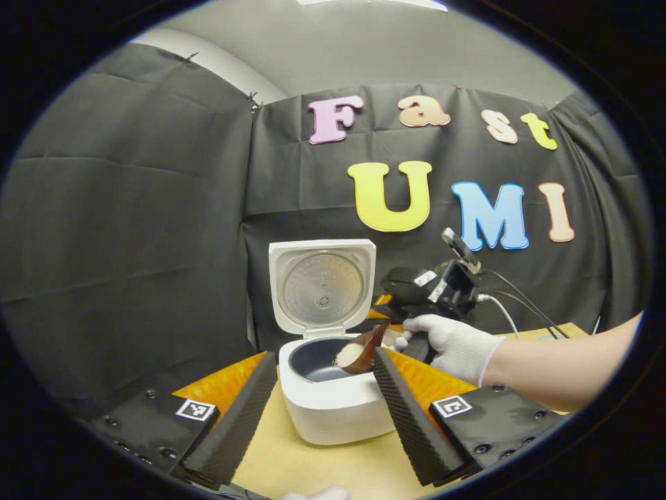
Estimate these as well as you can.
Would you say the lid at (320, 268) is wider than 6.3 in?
Yes
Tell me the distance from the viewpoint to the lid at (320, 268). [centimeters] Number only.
50.5
